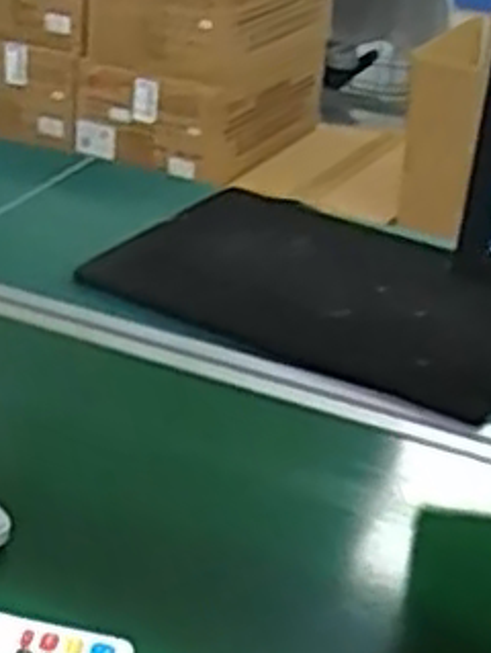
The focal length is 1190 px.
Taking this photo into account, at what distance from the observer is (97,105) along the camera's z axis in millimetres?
2339

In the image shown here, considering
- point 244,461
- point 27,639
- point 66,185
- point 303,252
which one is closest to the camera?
point 27,639

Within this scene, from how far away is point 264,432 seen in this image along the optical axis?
803mm

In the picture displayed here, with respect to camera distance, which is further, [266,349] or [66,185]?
[66,185]

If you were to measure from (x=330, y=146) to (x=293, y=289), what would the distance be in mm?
1701

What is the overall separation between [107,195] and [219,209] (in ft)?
0.402

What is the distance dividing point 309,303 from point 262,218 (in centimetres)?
18.1

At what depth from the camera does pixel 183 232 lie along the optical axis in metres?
1.118

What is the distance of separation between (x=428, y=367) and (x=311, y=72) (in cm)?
179.4

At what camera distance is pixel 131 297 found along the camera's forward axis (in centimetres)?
99.5

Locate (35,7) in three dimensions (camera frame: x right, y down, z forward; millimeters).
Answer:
(-426, -649, 2360)

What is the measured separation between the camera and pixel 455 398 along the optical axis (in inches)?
35.82

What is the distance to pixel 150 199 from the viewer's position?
116.8 centimetres

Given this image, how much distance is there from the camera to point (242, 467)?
0.772m

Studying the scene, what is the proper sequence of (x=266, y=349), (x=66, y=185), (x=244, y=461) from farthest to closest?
1. (x=66, y=185)
2. (x=266, y=349)
3. (x=244, y=461)

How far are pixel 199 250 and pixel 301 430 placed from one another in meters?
0.315

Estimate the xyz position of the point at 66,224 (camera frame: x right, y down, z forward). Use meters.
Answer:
(-0.171, -0.098, 1.129)

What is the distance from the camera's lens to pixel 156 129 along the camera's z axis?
2319 mm

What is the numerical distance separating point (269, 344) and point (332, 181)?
155.5 cm

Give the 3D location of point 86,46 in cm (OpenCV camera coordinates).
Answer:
(-32.6, -57.7, 240.4)

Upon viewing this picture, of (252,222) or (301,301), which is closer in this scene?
(301,301)

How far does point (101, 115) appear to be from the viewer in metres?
2.346
